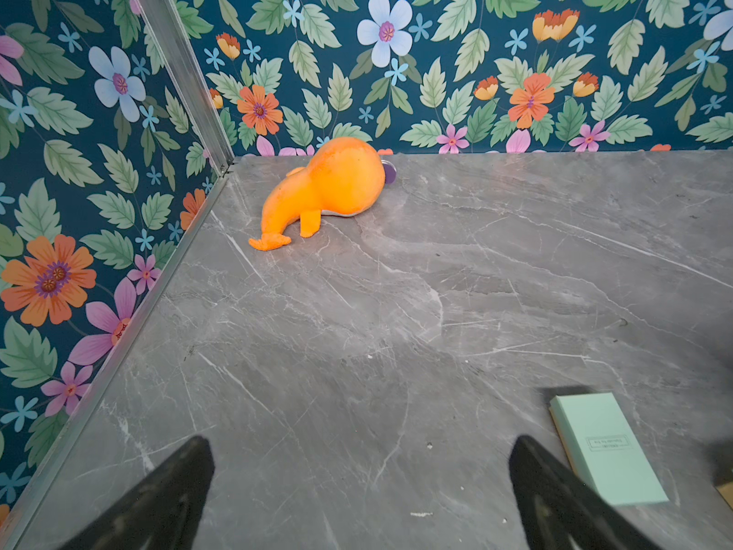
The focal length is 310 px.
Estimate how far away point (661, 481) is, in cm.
26.5
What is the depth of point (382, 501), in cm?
27.0
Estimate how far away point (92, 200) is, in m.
0.410
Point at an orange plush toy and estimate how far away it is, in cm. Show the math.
Pixel: (339, 184)
Opposite edges: (255, 248), (377, 152)
Size in pixels = sqrt((377 - 255)^2 + (248 - 152)^2) = 155 px
Physical size ≈ 22.0 cm
Distance from the camera = focal length * physical size / size in pixels = 310 * 22.0 / 155 = 44.0 cm
